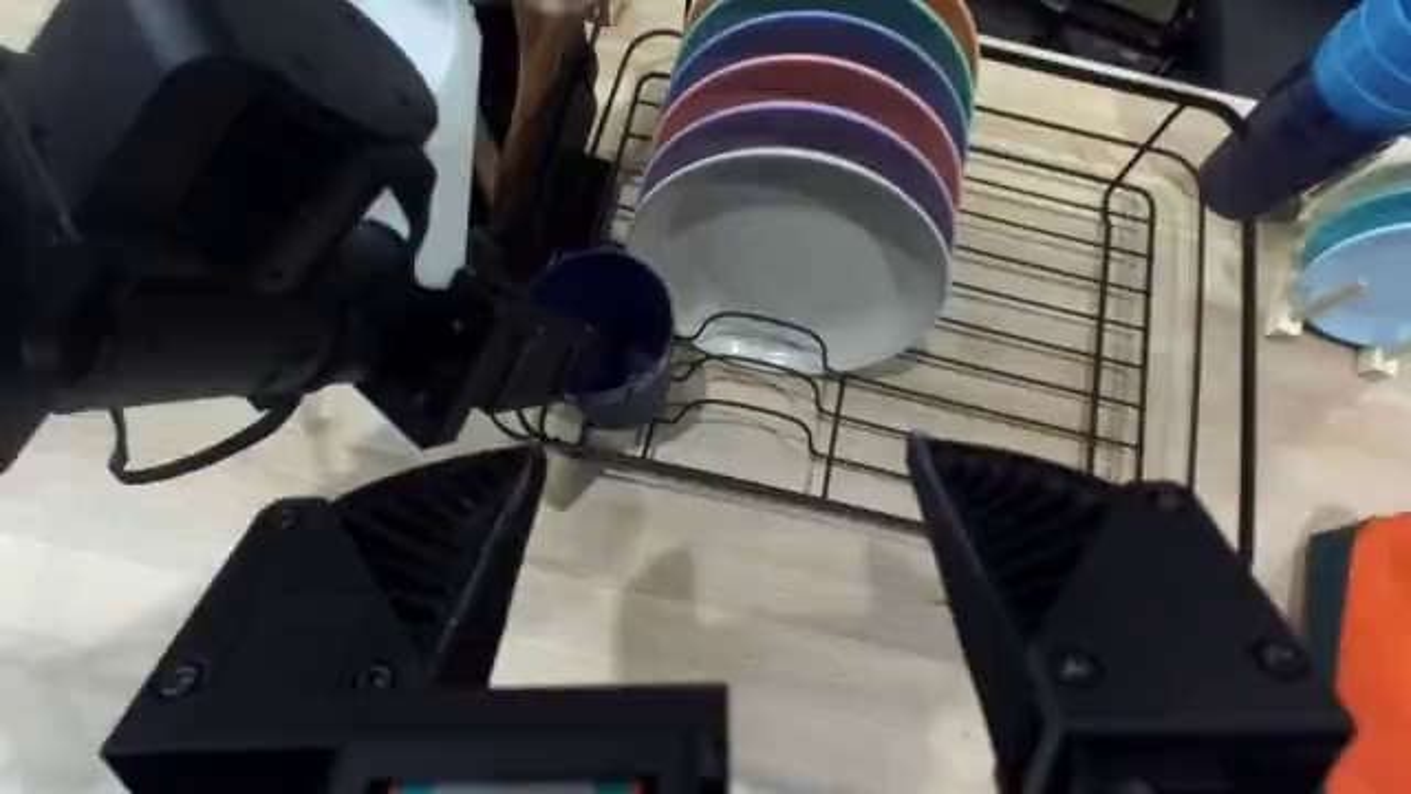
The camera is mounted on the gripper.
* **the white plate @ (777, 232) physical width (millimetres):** 170
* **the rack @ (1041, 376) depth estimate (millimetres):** 532
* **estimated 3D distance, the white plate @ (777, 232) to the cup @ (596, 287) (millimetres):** 103
